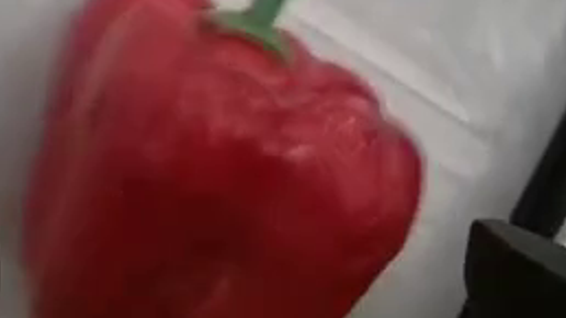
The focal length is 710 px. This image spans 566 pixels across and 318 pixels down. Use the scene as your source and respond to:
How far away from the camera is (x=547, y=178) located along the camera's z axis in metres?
0.246

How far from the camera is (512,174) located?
0.807 ft

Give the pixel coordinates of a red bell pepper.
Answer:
(213, 205)

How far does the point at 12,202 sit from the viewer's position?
0.568 feet

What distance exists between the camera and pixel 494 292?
0.106 metres

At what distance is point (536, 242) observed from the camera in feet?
0.337

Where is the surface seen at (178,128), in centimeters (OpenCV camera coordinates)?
(-2.0, -0.6, 13.2)

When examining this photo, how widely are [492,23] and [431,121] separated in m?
0.036

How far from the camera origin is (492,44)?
233mm

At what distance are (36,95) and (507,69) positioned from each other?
0.484ft

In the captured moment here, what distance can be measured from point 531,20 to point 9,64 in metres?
0.162

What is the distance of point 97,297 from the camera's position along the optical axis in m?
0.146

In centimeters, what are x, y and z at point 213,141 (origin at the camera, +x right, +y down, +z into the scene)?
(-1.3, -0.3, 13.5)

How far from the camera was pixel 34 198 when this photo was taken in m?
0.167
